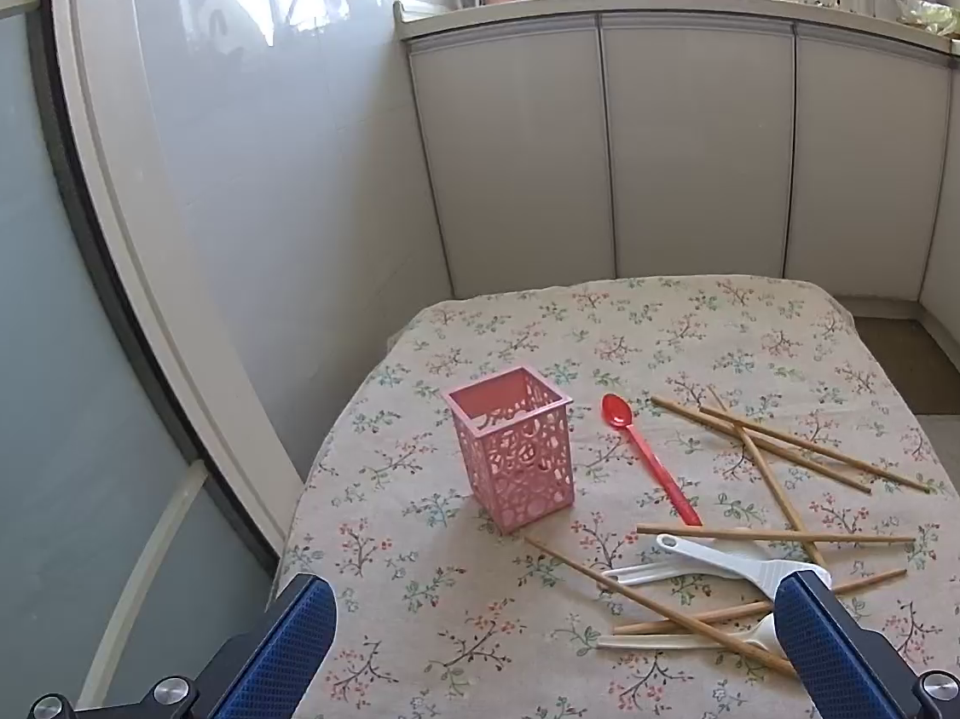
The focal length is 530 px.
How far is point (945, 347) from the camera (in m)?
1.06
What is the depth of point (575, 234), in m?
1.14
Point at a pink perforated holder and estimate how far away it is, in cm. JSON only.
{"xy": [529, 474], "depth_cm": 40.2}
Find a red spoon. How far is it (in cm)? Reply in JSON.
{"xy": [619, 417], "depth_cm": 51.9}
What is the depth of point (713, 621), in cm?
34.2
